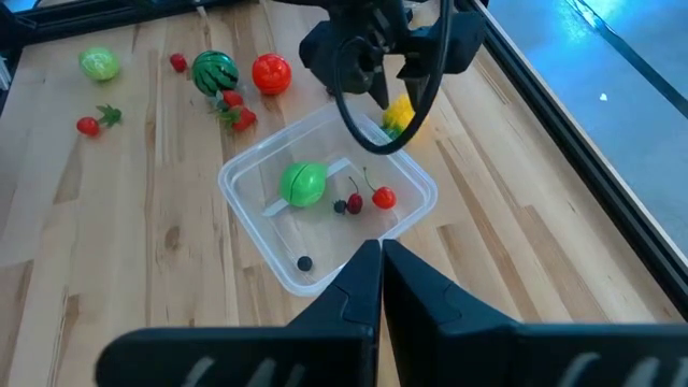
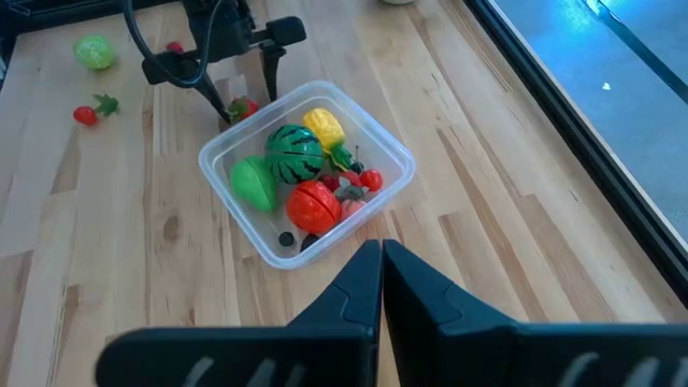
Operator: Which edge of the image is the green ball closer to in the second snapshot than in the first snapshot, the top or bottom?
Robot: top
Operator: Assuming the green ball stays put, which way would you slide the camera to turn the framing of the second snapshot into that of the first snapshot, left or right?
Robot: left
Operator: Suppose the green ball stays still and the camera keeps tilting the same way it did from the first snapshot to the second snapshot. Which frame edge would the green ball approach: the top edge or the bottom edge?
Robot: the top edge
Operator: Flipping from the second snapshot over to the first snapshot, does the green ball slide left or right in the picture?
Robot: right
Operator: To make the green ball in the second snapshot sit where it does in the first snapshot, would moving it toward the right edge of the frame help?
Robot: yes
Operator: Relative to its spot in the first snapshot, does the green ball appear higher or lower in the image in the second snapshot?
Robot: higher
